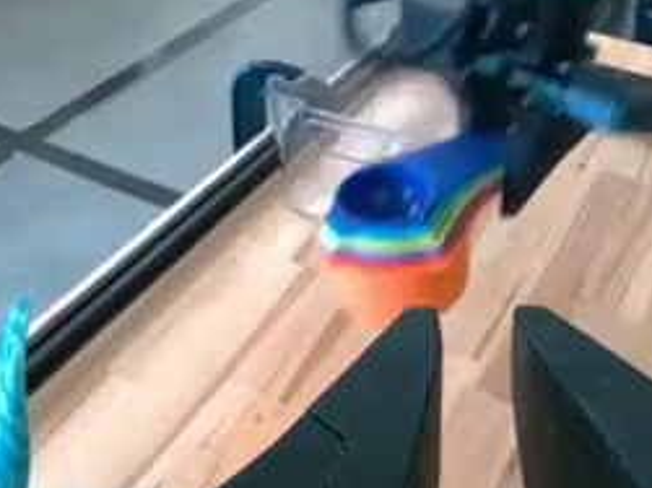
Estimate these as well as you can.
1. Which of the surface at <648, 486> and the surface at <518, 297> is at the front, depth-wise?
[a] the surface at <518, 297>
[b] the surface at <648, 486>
b
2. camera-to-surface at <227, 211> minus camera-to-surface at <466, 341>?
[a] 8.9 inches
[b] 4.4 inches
b
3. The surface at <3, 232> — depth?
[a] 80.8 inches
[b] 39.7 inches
a
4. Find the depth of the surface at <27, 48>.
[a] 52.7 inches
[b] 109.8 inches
b
